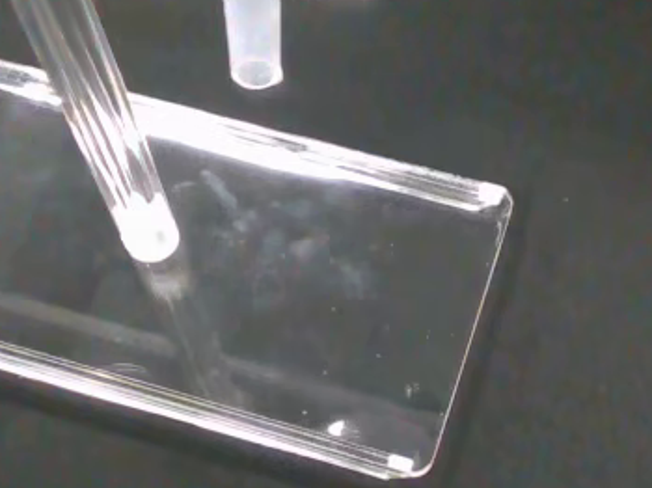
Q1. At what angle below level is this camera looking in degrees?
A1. 60 degrees

